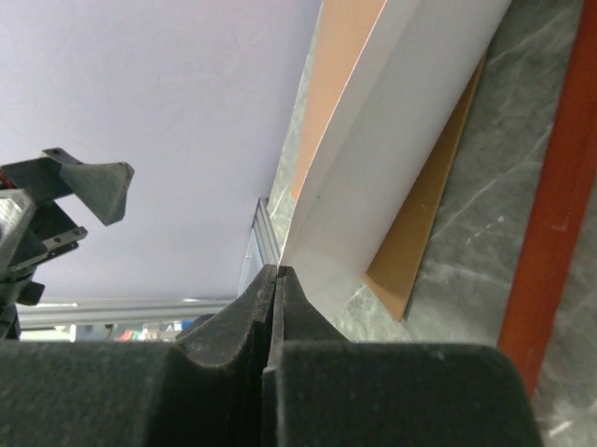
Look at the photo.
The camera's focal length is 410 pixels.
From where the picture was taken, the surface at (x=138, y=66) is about 54.7 centimetres away.
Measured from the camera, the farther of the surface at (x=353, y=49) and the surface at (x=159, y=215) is the surface at (x=159, y=215).
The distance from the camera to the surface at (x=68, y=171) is 38.5 centimetres.
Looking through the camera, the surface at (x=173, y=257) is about 80.3 centimetres away.
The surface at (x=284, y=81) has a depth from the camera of 60.7 centimetres.
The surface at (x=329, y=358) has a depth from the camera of 3.3 centimetres.
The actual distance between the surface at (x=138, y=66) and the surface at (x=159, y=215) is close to 27.1 centimetres.
